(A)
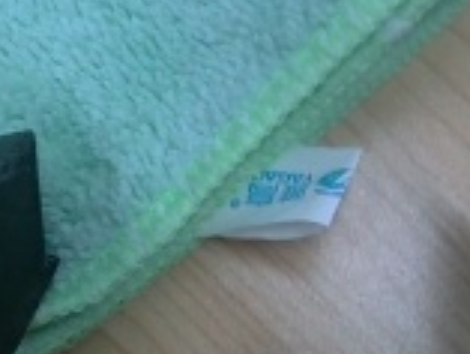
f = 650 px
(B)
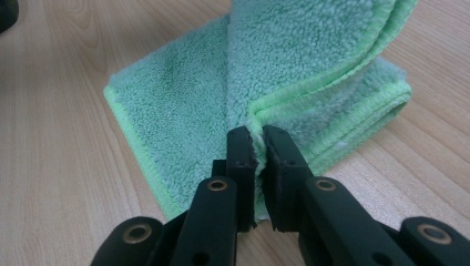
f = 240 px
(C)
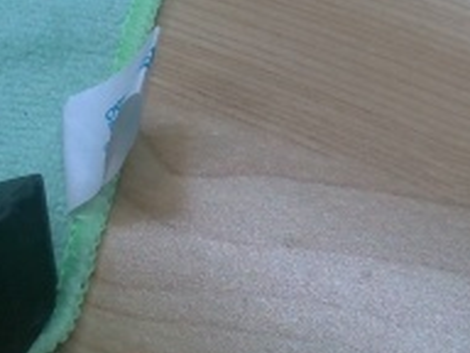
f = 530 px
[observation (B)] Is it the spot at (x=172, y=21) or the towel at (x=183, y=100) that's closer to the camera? It looks like the towel at (x=183, y=100) is nearer.
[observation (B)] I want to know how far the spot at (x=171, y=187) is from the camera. 10.8 centimetres.
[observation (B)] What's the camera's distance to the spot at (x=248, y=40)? Roughly 11.2 centimetres.
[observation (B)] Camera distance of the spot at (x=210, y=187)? Depth: 6.9 centimetres.
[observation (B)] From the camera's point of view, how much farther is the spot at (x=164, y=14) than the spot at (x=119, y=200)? The gap is 7.9 centimetres.
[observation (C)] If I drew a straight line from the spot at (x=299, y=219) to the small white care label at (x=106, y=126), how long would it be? It comes to 4.2 centimetres.
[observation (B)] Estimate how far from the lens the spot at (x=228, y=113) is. Around 10.9 centimetres.
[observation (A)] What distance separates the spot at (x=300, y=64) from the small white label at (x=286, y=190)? Straight line: 1.9 centimetres.
